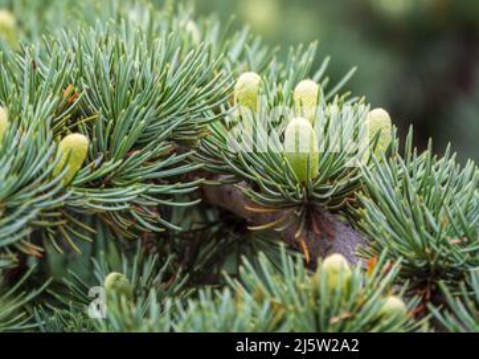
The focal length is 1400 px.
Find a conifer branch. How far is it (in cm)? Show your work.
Pixel: (289, 227)
Opposite edges: (201, 190), (363, 245)
Apparent size = √((363 - 201)² + (245 - 190)²) = 171 px
Physical size ≈ 7.4 cm
Distance = focal length · physical size / apparent size = 1400 · 7.4 / 171 = 60.6 cm
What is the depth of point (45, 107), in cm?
58.1
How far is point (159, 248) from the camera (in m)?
0.669
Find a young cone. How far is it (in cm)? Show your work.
Pixel: (302, 149)
Opposite edges: (297, 118), (307, 180)
Apparent size = √((307 - 297)² + (180 - 118)²) = 63 px
Physical size ≈ 2.6 cm
Distance = focal length · physical size / apparent size = 1400 · 2.6 / 63 = 57.8 cm
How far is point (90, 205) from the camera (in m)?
0.570
